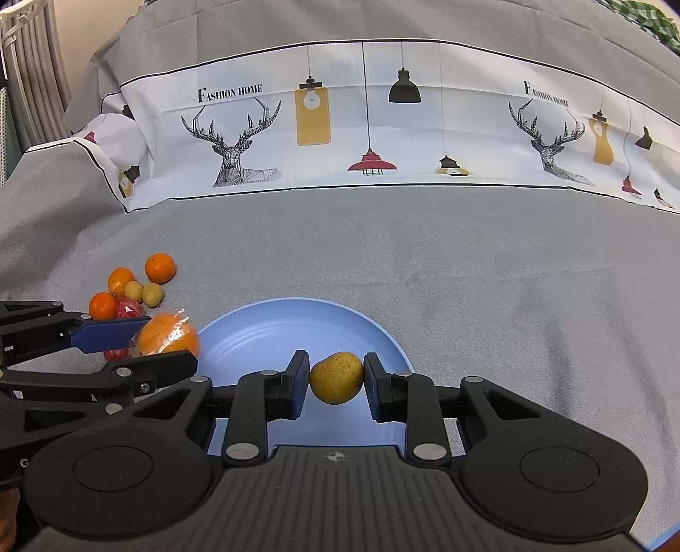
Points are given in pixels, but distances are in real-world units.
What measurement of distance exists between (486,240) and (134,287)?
16.62 inches

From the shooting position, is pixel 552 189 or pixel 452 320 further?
pixel 552 189

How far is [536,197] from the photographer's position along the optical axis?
1.411 ft

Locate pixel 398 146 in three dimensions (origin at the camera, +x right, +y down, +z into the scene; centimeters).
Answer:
(10.9, -24.7, 51.9)

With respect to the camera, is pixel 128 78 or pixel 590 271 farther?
pixel 128 78

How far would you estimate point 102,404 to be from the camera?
0.286 ft

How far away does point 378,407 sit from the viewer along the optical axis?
9.6 cm

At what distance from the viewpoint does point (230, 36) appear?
1.431 feet

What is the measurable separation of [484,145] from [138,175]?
662mm

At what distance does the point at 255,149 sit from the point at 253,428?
562 millimetres

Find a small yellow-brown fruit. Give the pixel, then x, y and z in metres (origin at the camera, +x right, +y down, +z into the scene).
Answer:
(337, 377), at (0.000, 0.038, 0.128)

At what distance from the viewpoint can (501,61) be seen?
16.46 inches

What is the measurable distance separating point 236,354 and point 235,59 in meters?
0.531

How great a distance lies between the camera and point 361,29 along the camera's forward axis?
16.67 inches

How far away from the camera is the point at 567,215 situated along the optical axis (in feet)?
1.285

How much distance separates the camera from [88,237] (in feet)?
1.297

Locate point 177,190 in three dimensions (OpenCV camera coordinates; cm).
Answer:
(-29.3, -17.5, 51.2)

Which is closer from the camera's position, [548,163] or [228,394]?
[228,394]

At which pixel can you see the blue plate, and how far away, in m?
(272, 336), 0.276 m

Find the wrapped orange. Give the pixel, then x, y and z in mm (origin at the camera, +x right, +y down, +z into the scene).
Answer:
[170,338], at (-92, 29, 157)
